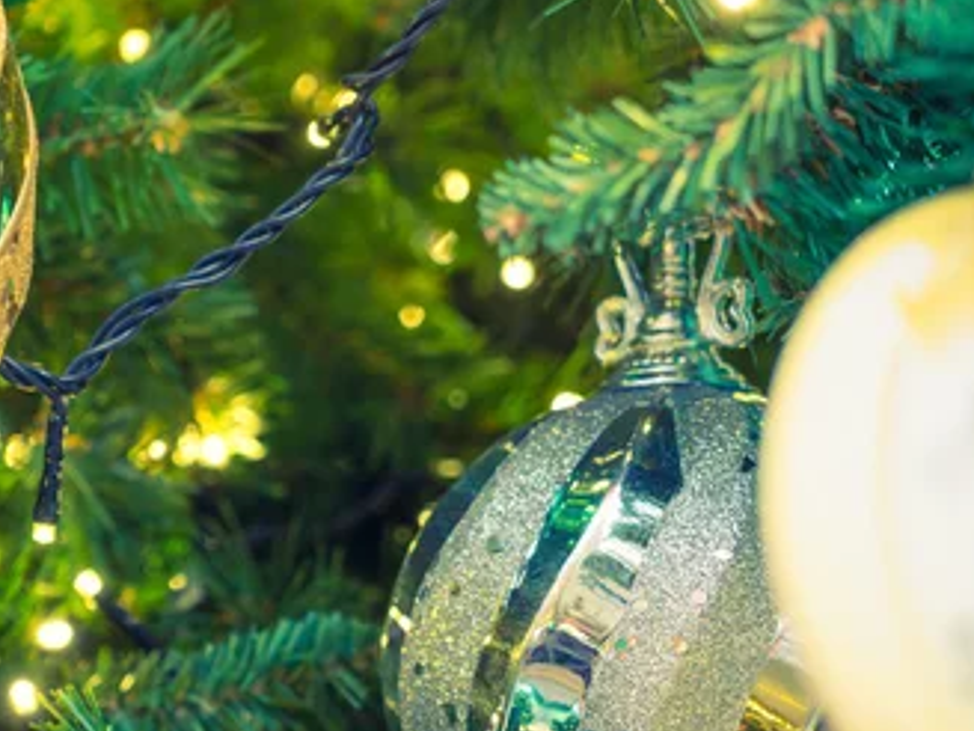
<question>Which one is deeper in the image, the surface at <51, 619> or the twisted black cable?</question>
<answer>The surface at <51, 619>.</answer>
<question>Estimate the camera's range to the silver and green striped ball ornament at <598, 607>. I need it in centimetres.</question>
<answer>40.7 cm.</answer>
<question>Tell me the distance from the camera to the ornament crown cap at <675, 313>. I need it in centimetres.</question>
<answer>44.2 cm.</answer>
